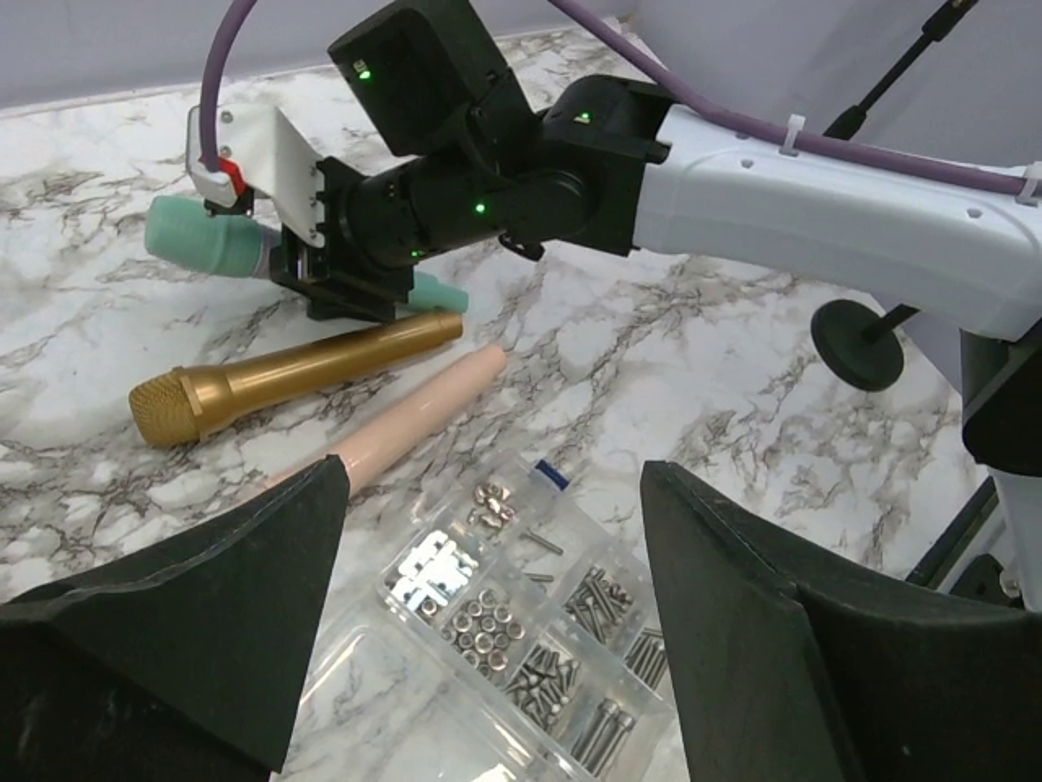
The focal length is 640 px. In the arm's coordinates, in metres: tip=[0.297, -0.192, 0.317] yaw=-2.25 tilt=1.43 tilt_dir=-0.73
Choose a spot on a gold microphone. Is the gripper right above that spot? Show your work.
Gold microphone: pixel (183, 406)
Going straight down, the gripper lands at: (364, 668)
Gap right in the image ≈ -0.131 m
Gap up in the image ≈ 0.135 m
Image right, in the arm's axes = (cos(yaw), sin(yaw)) = (cos(-2.25), sin(-2.25)) = (-0.628, -0.778)
Image up, in the arm's axes = (-sin(yaw), cos(yaw)) = (0.778, -0.628)
Move = gap right · image right + gap up · image up = -0.131 · (-0.628, -0.778) + 0.135 · (0.778, -0.628) = (0.187, 0.017) m
Goal = tip + move = (0.297, -0.192) + (0.187, 0.017) = (0.484, -0.175) m
Distance to move = √(0.187² + 0.017²) = 0.188 m
Lined up (within 0.02 m)? 0.188 ≥ 0.02, so no
